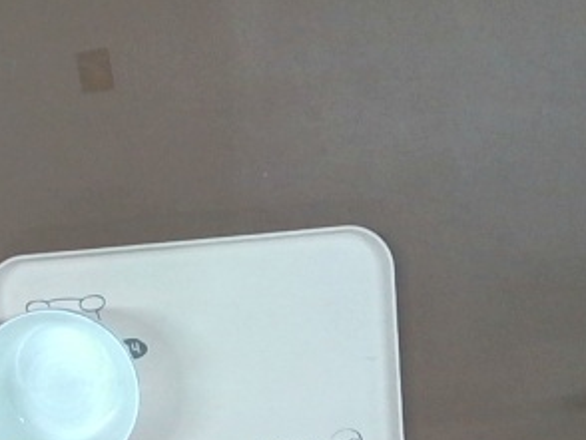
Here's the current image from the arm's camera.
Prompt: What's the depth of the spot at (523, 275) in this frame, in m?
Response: 0.610 m.

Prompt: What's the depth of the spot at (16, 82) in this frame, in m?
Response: 0.553 m.

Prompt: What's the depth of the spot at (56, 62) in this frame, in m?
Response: 0.557 m.

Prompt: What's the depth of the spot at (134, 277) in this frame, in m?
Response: 0.565 m.

